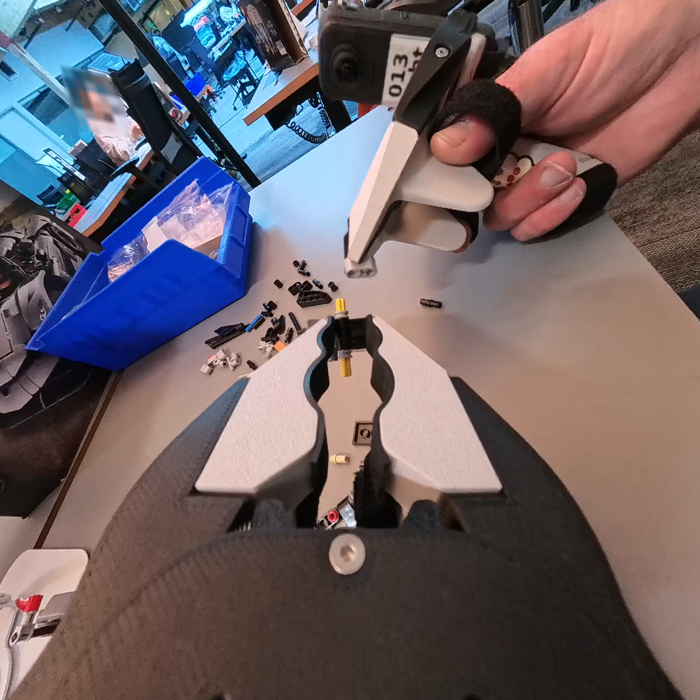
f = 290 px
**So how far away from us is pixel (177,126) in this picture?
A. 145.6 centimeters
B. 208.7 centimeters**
B

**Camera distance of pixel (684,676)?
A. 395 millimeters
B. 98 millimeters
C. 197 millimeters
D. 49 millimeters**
B

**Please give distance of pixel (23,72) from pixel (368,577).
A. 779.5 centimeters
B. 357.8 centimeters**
A

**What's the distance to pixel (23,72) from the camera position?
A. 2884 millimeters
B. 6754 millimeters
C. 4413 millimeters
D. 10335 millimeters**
C

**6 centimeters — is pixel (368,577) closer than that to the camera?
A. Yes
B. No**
A

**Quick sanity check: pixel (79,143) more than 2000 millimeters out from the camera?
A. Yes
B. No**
A

